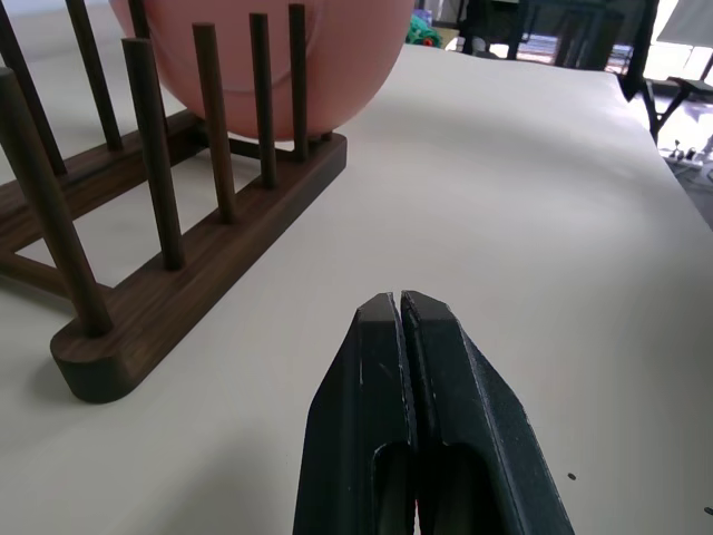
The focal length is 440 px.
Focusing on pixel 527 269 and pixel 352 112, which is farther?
pixel 352 112

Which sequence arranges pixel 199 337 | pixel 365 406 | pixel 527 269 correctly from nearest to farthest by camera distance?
pixel 365 406, pixel 199 337, pixel 527 269

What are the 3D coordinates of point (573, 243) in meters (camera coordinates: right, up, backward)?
(0.120, 0.013, -0.242)

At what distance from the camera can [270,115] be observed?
0.21m

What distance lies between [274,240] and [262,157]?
0.04 m

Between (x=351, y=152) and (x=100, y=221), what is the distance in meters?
0.17

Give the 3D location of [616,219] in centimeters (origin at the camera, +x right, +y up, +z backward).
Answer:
(16.0, 3.0, -26.8)

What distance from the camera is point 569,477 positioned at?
132mm

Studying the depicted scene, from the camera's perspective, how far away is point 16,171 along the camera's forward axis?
113mm

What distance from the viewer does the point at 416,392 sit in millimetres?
68

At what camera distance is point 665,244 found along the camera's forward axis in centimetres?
24.8

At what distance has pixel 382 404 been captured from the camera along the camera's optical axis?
0.06 m

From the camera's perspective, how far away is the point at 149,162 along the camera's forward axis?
15.2cm

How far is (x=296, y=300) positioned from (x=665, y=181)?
0.30 meters

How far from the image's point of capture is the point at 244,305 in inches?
7.31

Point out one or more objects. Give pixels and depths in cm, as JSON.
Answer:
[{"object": "pegged wooden rack", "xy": [168, 223], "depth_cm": 16.5}]

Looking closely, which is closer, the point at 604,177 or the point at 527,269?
the point at 527,269

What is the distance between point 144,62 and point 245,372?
0.353 feet
